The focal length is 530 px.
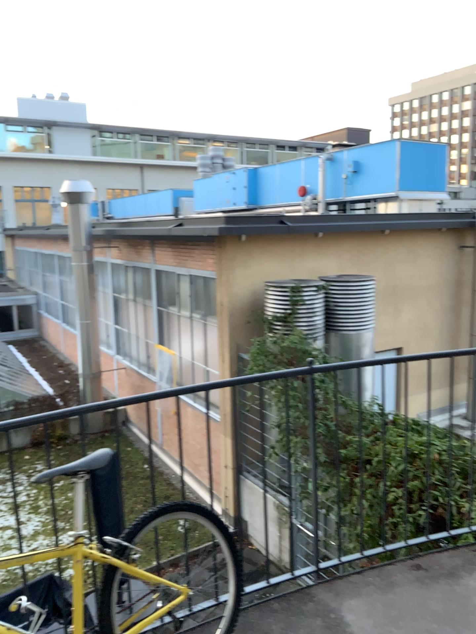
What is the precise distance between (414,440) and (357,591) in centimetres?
75

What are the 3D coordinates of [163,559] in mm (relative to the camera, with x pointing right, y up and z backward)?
(-291, -991, -2104)

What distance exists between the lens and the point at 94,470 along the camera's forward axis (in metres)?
1.92

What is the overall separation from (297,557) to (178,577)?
25.5 inches

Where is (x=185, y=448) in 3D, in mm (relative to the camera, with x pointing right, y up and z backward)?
(-210, -570, -2184)

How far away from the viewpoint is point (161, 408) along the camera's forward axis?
6.95ft

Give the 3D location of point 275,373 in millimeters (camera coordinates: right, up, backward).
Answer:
(164, -275, -2283)

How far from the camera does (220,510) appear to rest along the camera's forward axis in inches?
88.7

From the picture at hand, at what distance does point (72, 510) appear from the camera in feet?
6.08

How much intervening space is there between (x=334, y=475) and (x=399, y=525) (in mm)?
480

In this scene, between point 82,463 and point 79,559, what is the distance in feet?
1.04

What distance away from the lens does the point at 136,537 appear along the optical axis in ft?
6.70

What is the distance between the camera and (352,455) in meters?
2.52

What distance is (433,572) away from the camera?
2.51 m

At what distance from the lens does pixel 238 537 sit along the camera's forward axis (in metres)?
2.29

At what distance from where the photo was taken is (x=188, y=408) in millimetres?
2145
